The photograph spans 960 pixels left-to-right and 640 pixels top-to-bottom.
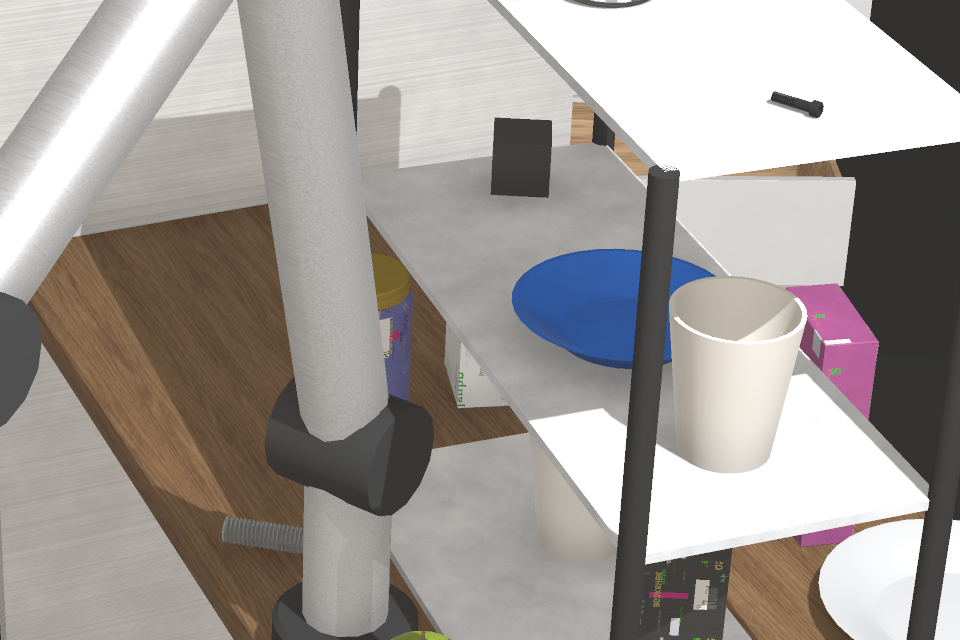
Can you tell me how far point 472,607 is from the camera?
196.1 centimetres

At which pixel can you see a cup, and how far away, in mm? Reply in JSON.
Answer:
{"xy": [729, 374], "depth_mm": 1626}

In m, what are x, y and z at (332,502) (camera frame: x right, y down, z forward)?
(-0.097, 0.120, 1.826)

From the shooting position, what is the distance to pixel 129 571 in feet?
8.617

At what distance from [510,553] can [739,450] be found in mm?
396

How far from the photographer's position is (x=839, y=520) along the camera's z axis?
5.366 feet

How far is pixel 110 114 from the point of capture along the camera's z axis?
147.2cm

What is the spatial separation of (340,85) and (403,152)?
902 mm

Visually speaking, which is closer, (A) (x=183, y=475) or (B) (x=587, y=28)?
(B) (x=587, y=28)

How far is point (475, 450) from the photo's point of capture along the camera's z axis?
2141 millimetres

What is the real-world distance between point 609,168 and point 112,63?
0.618 metres

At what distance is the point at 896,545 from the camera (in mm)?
2039

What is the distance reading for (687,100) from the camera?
1.546 metres

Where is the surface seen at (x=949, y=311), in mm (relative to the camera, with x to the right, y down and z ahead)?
(621, -11, 3674)

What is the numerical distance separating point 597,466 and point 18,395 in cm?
38.1

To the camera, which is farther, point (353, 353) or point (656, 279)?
point (353, 353)

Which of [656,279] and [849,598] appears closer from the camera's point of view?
[656,279]

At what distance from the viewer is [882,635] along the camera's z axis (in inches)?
76.96
